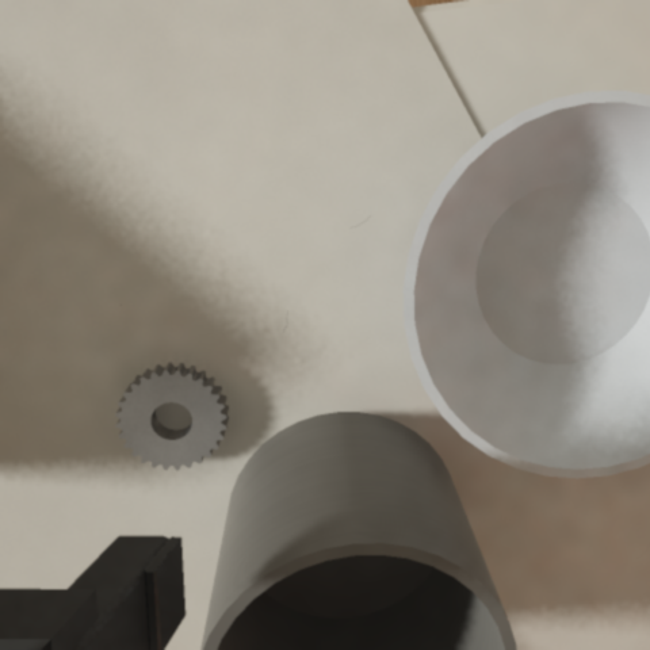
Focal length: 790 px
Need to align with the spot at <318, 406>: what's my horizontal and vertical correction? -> Jog 41 mm to the left and 10 mm up.
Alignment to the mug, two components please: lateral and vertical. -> Move the gripper 25 mm to the left and 1 mm up.
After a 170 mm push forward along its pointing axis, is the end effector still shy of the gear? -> No.
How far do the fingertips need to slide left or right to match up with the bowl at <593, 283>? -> Close to 49 mm to the right.
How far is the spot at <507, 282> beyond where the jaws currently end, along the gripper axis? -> 99 mm in the pointing direction.
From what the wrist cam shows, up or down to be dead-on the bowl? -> Should be up.
